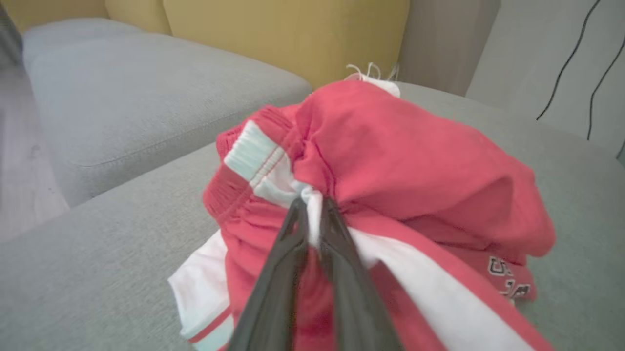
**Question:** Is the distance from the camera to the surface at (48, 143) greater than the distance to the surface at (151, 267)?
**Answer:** yes

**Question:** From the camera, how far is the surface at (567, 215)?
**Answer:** 23.4 centimetres

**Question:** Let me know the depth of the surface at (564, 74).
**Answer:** 70.4 centimetres

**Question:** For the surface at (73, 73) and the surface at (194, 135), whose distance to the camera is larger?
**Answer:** the surface at (73, 73)

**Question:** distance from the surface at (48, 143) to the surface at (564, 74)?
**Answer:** 134.0 centimetres

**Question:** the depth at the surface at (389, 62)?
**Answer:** 74.6 centimetres

